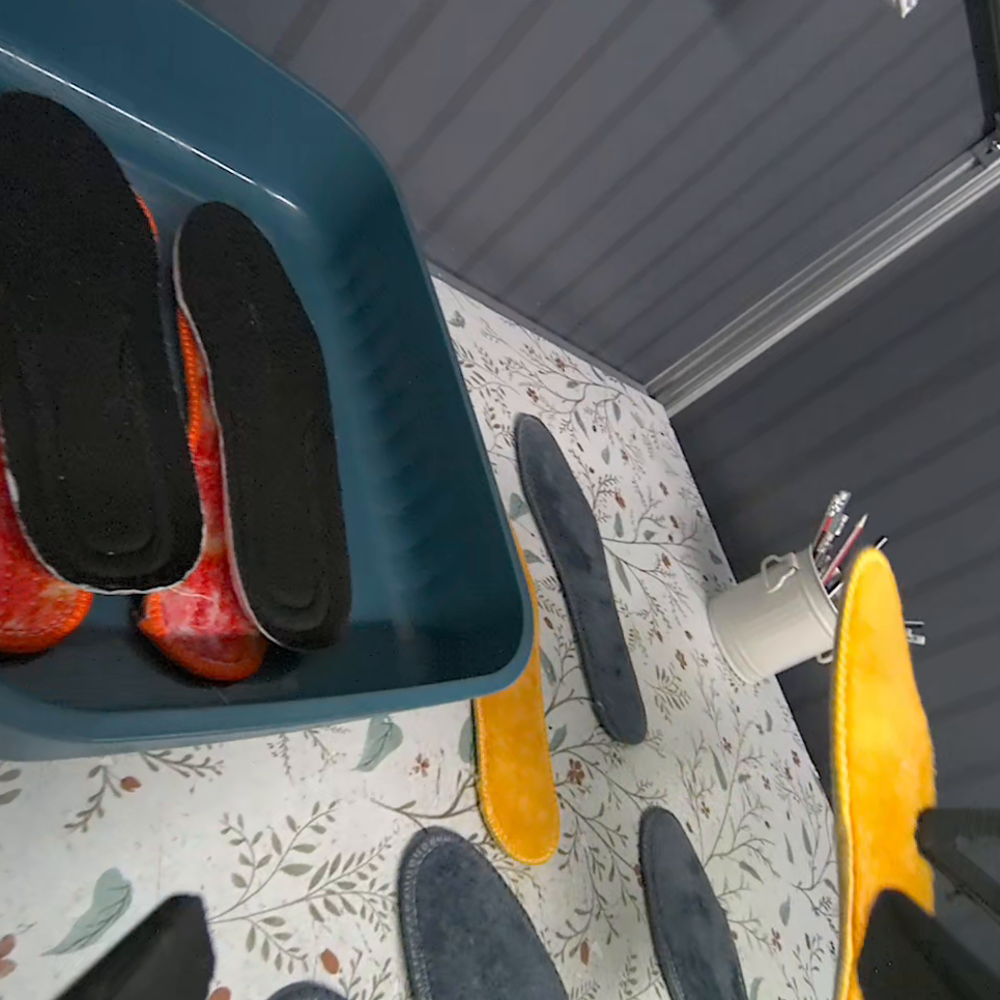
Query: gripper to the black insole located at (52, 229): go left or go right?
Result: left
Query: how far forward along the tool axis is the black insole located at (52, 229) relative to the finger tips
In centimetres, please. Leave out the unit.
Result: 24.4
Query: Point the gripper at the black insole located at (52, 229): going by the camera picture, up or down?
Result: up
